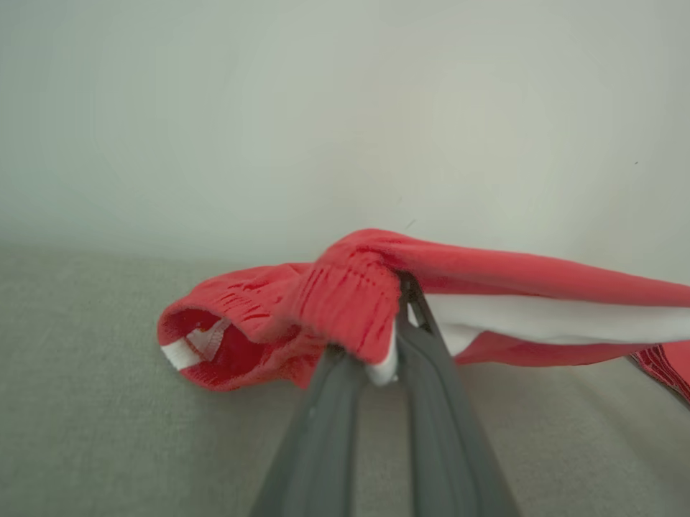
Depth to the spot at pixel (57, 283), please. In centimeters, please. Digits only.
21.8
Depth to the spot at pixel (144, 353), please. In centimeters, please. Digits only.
19.5
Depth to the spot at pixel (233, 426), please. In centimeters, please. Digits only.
17.7
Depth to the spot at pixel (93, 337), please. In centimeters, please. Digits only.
19.3
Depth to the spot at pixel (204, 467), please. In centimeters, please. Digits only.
15.8
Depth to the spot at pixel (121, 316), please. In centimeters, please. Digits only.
21.1
